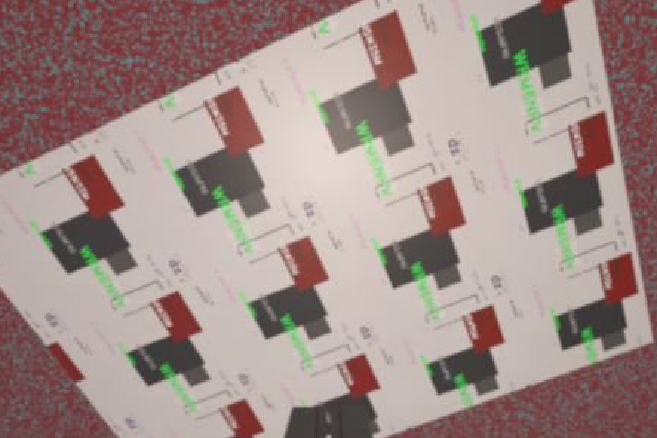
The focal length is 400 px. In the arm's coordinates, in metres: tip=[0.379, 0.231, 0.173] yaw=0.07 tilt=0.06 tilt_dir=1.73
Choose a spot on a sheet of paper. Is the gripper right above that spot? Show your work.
Sheet of paper: pixel (338, 221)
Going straight down, the gripper lands at: (328, 277)
Gap right in the image ≈ 0.006 m
Gap up in the image ≈ 0.029 m
Image right, in the arm's axes = (cos(yaw), sin(yaw)) = (cos(0.07), sin(0.07)) = (0.998, 0.070)
Image up, in the arm's axes = (-sin(yaw), cos(yaw)) = (-0.070, 0.998)
Move = gap right × image right + gap up × image up = 0.006 × (0.998, 0.070) + 0.029 × (-0.070, 0.998) = (0.004, 0.029) m
Goal = tip + move = (0.379, 0.231) + (0.004, 0.029) = (0.383, 0.260) m
Length of the move = √(0.004² + 0.029²) = 0.029 m
Lined up (within 0.02 m)? 0.029 ≥ 0.02, so no
